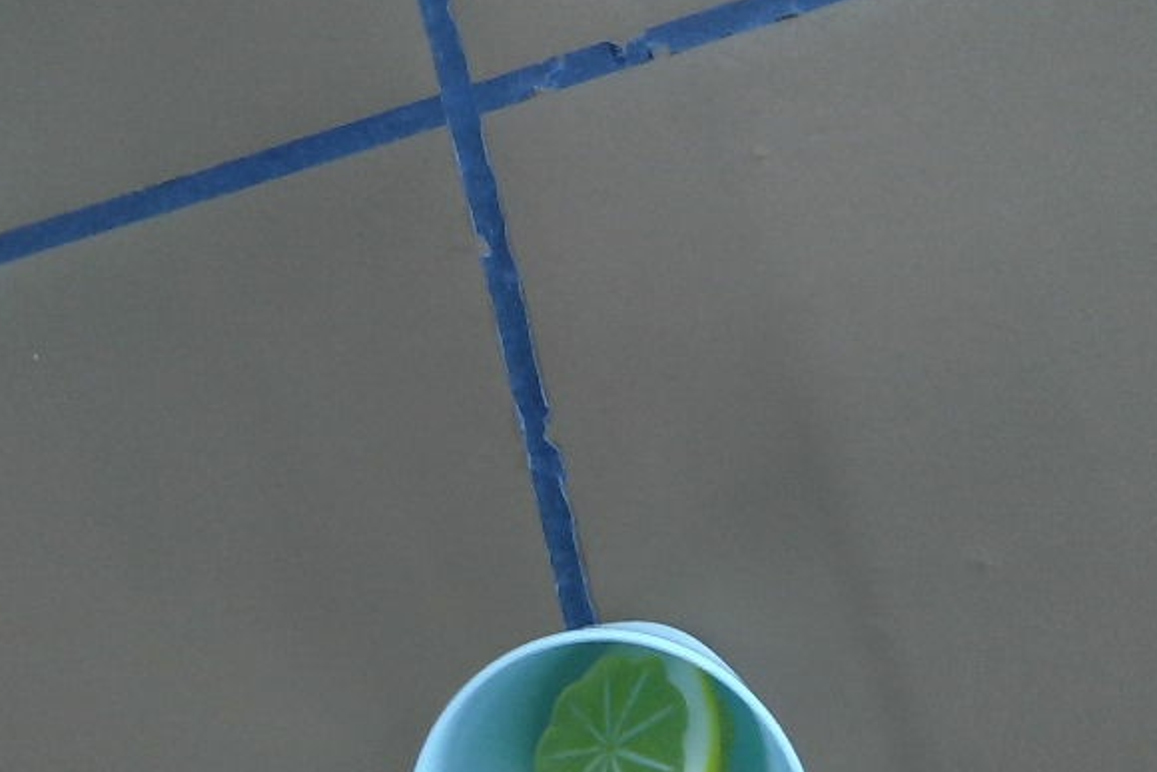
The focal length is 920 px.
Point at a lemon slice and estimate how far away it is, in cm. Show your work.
Position in the image: (629, 745)
Opposite edges: (535, 766), (721, 766)
Size in the image = 721 - 535 = 186 px
Real size ~ 4.2 cm
Distance = focal length * real size / size in the image = 920 * 4.2 / 186 = 20.8 cm
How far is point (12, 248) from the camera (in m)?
0.29
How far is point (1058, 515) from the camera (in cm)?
24.1
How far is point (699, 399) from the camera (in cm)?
25.7
